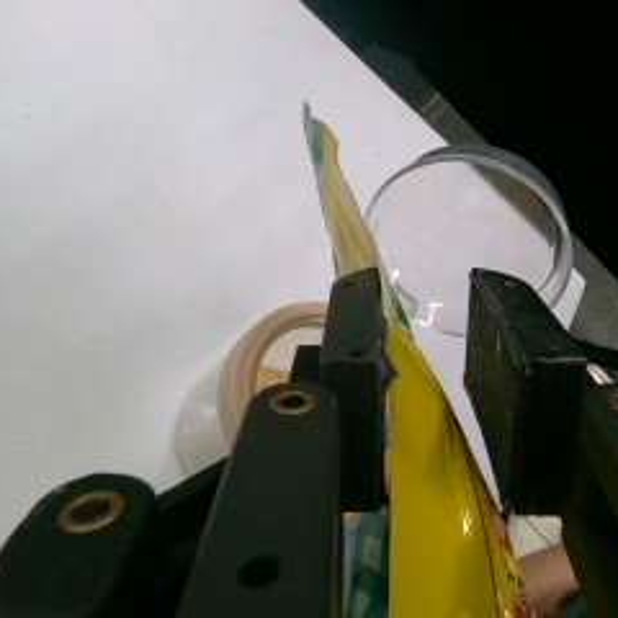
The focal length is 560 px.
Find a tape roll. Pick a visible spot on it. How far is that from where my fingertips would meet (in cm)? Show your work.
Where the fingertips would meet: at (420, 319), depth ≈ 11.2 cm
Tape roll: at (297, 315), depth ≈ 22.6 cm
Forward = object depth - fingertip depth = 22.6 - 11.2 = 11.4 cm
Right of the fingertips ≈ -3.9 cm
Down from the fingertips ≈ 0.1 cm
Distance = √(forward² + right² + down²) = √(11.4² + (-3.9)² + 0.1²) = 12.0 cm
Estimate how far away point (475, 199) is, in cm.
20.3
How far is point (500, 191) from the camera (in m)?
0.196
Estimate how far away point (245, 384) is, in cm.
20.5
